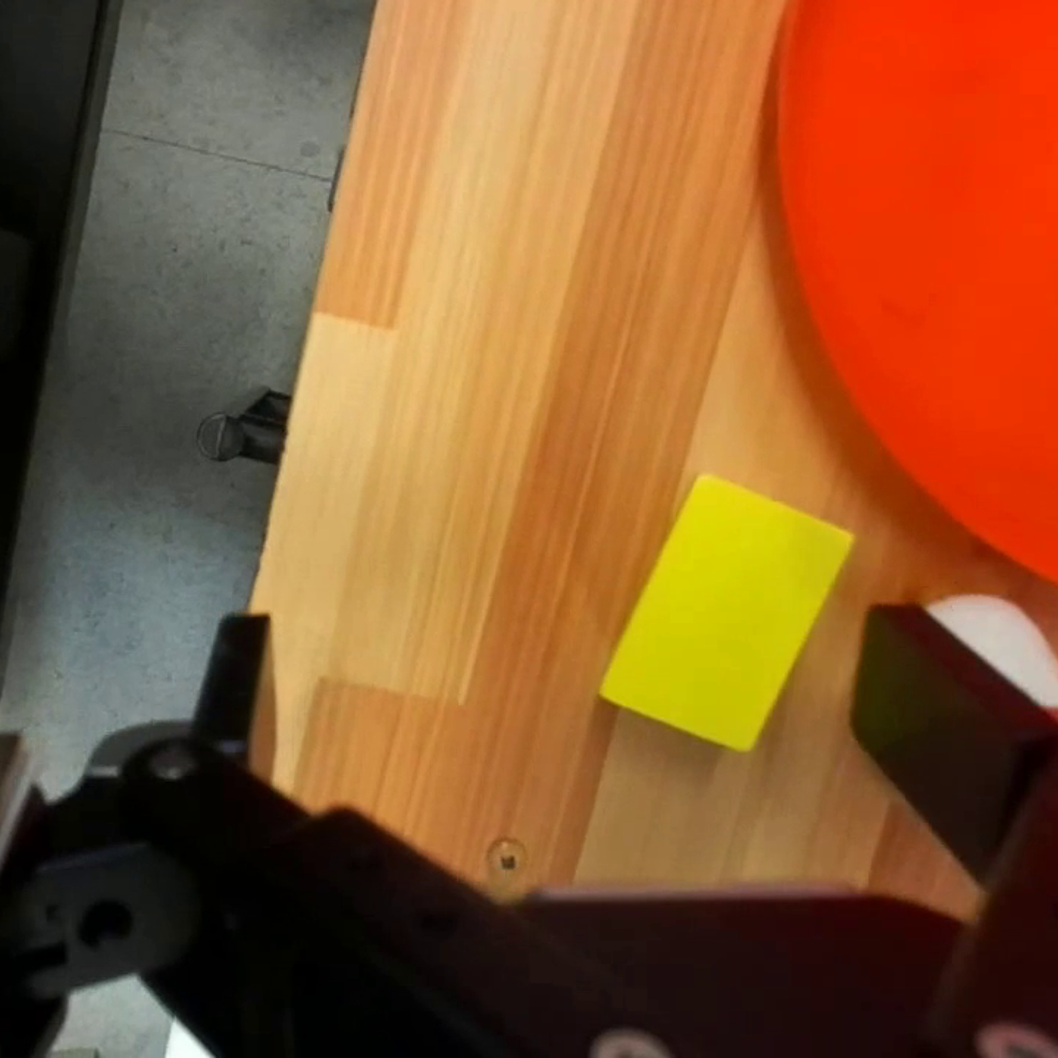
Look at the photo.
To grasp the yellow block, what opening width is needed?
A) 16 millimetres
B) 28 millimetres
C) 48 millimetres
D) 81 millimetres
B
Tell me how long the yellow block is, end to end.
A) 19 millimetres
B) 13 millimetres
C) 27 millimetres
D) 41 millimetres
D
